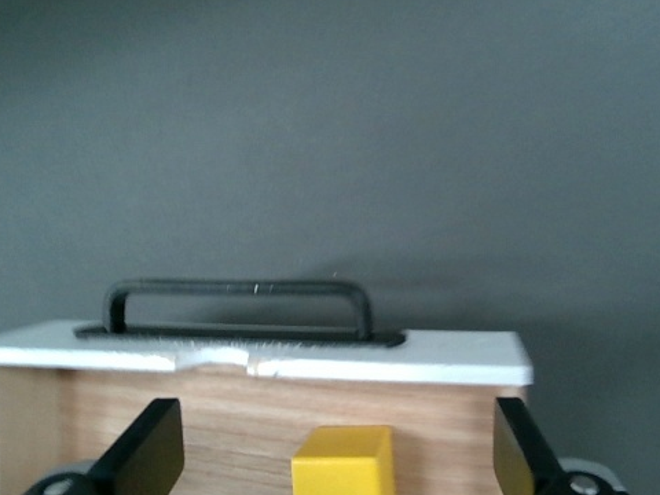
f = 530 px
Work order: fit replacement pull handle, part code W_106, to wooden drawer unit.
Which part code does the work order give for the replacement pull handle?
The work order gives the part code W_106.
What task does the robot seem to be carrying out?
Picking up or placing an object
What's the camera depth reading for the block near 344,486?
Maybe 28.1 cm.
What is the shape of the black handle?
A wide, squared arch
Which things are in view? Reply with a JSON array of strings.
["yellow block", "black handle", "wooden box with a white edge", "gripper fingers", "grey surface"]
